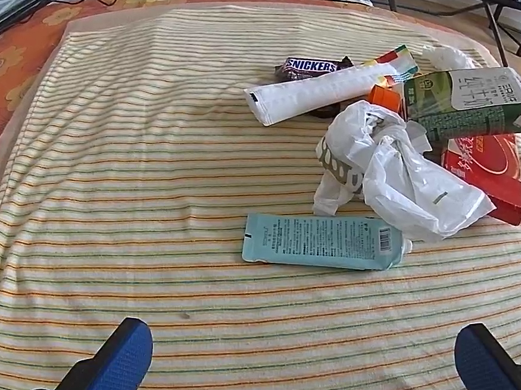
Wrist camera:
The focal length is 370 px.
Prompt: If you read the photo like a line of English text, does the crumpled white plastic bag @ (393, 166) come before or after the middle?
Response: After.

Prompt: To tow the red tissue pack @ (488, 169) toward the nearer side edge of the picture, do you pull it left?
Response: No.

